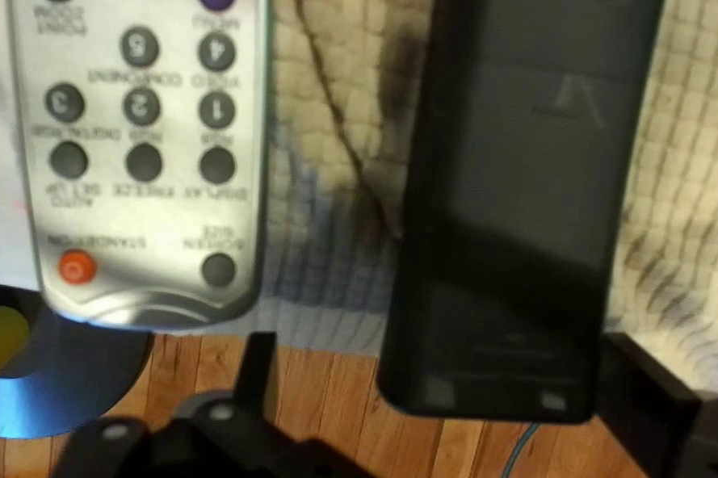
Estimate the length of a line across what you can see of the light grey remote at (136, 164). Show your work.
Actual span ~ 4.8 cm
Edge pixels: (23, 164), (264, 164)
Apparent span = 264 - 23 = 241 px
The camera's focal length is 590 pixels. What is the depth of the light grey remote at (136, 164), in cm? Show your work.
Distance = focal length * actual span / apparent span = 590 * 4.8 / 241 = 11.8 cm
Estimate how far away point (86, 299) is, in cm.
12.7
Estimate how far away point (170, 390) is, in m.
0.842
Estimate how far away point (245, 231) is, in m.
0.128
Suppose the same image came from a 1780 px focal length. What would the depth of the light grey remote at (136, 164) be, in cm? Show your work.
Distance = focal length * actual span / apparent span = 1780 * 4.8 / 241 = 35.5 cm
